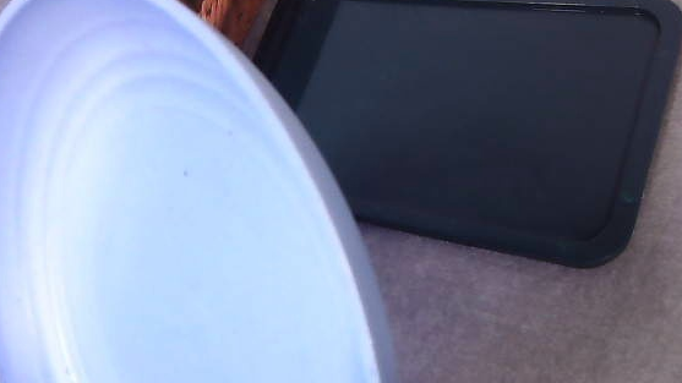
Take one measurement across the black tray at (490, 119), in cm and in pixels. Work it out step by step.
Actual size ≈ 27.0 cm
Edge pixels: (256, 57), (655, 139)
Size in pixels = sqrt((655 - 256)^2 + (139 - 57)^2) = 407 px
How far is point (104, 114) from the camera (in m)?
0.16
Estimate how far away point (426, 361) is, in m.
0.30
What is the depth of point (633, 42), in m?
0.32
